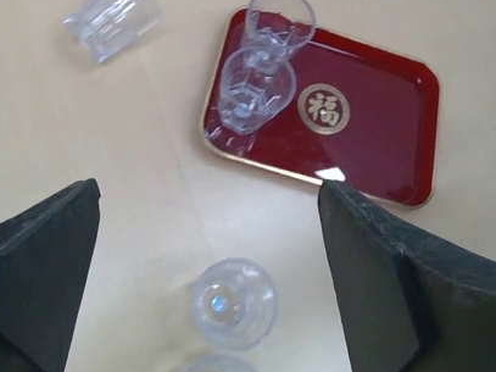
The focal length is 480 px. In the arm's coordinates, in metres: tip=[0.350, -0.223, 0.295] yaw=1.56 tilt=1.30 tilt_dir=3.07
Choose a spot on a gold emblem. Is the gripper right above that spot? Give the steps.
Gold emblem: pixel (323, 106)
Going straight down, the gripper lands at: (160, 286)
Gap right in the image: about 0.158 m
Gap up in the image: about 0.179 m
Image right, in the arm's axes = (cos(yaw), sin(yaw)) = (cos(1.56), sin(1.56)) = (0.011, 1.000)
Image up, in the arm's axes = (-sin(yaw), cos(yaw)) = (-1.000, 0.011)
Move = gap right * image right + gap up * image up = 0.158 * (0.011, 1.000) + 0.179 * (-1.000, 0.011) = (-0.177, 0.160) m
Goal = tip + move = (0.350, -0.223) + (-0.177, 0.160) = (0.173, -0.063) m
Length of the move = sqrt((-0.177)^2 + 0.160^2) = 0.239 m
Lined up (within 0.02 m)? 0.239 >= 0.02, so no
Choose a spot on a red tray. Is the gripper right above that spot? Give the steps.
Red tray: pixel (358, 127)
Going straight down, the gripper lands at: (160, 286)
Gap right in the image: about 0.195 m
Gap up in the image: about 0.159 m
Image right, in the arm's axes = (cos(yaw), sin(yaw)) = (cos(1.56), sin(1.56)) = (0.011, 1.000)
Image up, in the arm's axes = (-sin(yaw), cos(yaw)) = (-1.000, 0.011)
Move = gap right * image right + gap up * image up = 0.195 * (0.011, 1.000) + 0.159 * (-1.000, 0.011) = (-0.157, 0.197) m
Goal = tip + move = (0.350, -0.223) + (-0.157, 0.197) = (0.193, -0.026) m
Length of the move = sqrt((-0.157)^2 + 0.197^2) = 0.252 m
Lined up (within 0.02 m)? 0.252 >= 0.02, so no
